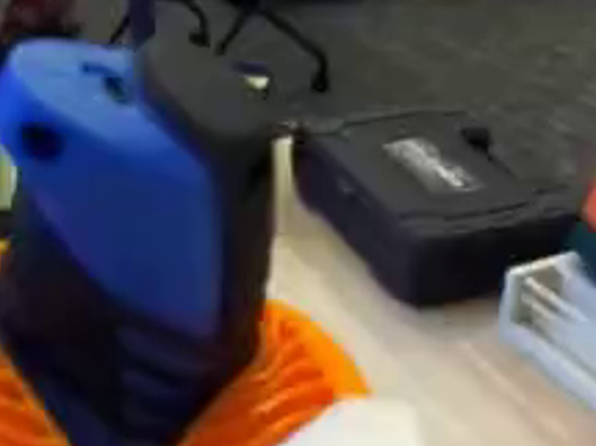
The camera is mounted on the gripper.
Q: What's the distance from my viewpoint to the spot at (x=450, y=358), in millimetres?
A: Around 759 millimetres.
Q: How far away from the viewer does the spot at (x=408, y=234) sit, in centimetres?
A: About 79 centimetres from the camera.
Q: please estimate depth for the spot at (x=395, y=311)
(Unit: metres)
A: 0.80 metres or so.
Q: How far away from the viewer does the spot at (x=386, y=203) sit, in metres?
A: Estimated at 0.82 metres.
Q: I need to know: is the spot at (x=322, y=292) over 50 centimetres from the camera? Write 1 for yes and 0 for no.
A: 1
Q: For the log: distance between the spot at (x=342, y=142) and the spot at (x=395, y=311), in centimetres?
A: Roughly 17 centimetres.
